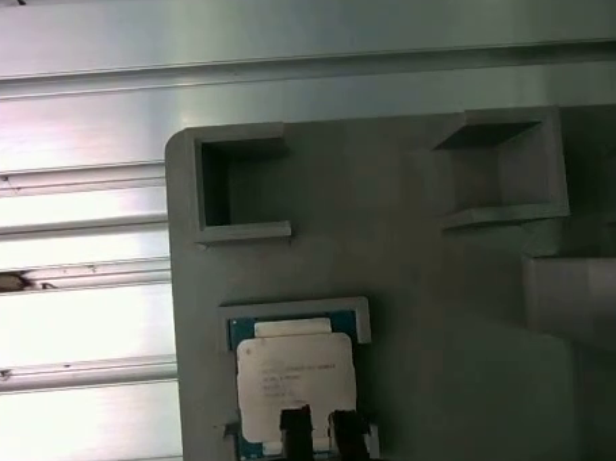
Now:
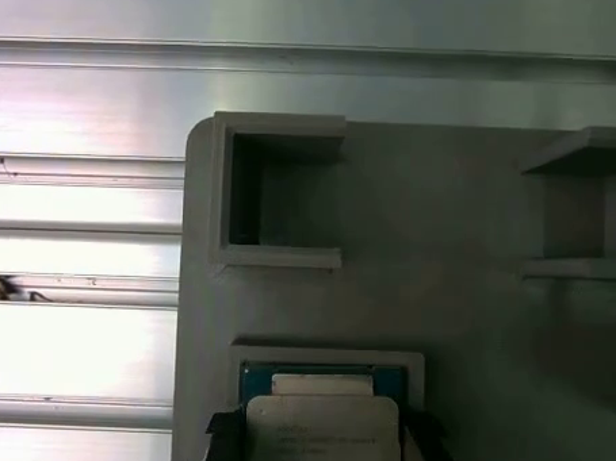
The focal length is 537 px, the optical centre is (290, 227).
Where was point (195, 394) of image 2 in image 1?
[187, 347]
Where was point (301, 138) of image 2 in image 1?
[246, 136]
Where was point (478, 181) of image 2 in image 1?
[394, 155]
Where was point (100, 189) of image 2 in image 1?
[92, 193]
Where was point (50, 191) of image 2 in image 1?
[51, 199]
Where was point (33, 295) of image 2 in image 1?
[44, 285]
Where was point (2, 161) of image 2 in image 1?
[6, 179]
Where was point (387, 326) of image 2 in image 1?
[334, 277]
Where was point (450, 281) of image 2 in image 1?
[380, 237]
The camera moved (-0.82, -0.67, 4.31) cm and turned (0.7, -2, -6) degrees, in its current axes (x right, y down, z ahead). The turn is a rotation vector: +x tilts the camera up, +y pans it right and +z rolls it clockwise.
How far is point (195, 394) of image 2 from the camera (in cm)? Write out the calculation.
In image 1: (187, 347)
Lens distortion: small
Corrected for the turn = (187, 347) rotated by (-0.7, 2, 6) degrees = (194, 343)
Shift in y = 343 - 394 = -51 px
Pixels from centre = 343 - 227 = 116 px
Depth = (focal length × move down - pixels from centre × move ahead) / shift = (537 × (-0.67) - 116 × 4.31) / (-51) = (-359.79 - 499.96) / (-51) = -859.75 / (-51) = 16.9 cm
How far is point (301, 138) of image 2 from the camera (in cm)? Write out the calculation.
In image 1: (246, 136)
Lens distortion: small
Corrected for the turn = (246, 136) rotated by (-0.7, 2, 6) degrees = (274, 140)
Shift in x = 274 - 301 = -27 px
Pixels from centre = 274 - 290 = -16 px
Depth = (focal length × move right - pixels from centre × move ahead) / shift = (537 × (-0.82) - (-16) × 4.31) / (-27) = (-440.34 - (-68.96)) / (-27) = -371.38 / (-27) = 13.8 cm
